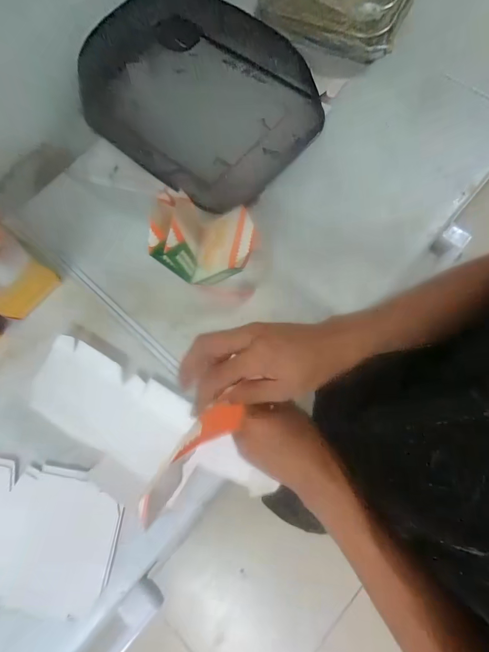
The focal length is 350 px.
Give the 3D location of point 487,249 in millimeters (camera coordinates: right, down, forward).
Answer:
(437, -138, 637)

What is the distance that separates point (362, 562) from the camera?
1.021 ft

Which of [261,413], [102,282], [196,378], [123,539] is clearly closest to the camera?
[196,378]

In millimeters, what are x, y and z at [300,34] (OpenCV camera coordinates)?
(114, -592, 718)

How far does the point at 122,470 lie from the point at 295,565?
1022mm

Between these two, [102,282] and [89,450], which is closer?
[89,450]

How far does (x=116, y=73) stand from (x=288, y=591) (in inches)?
63.16

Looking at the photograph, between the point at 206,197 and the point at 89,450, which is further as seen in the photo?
the point at 206,197

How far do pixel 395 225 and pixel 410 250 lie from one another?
0.063 meters

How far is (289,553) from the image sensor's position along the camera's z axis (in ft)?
4.178

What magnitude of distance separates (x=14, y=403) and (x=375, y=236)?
699 mm

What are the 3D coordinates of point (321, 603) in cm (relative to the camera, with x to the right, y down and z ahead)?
(27.2, 98.1, 125.0)

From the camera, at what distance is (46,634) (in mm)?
488

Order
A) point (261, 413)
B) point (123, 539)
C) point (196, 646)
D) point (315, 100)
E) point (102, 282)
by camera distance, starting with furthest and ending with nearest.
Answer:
point (196, 646)
point (315, 100)
point (102, 282)
point (123, 539)
point (261, 413)

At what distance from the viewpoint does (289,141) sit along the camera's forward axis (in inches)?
26.93

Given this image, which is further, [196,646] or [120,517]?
[196,646]

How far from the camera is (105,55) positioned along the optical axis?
659mm

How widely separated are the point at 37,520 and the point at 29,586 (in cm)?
8.2

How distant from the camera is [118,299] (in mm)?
633

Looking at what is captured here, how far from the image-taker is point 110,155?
0.694m

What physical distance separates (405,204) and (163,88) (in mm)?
553

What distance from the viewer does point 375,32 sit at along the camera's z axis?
0.683 metres

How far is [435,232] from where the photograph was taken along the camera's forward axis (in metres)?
0.648
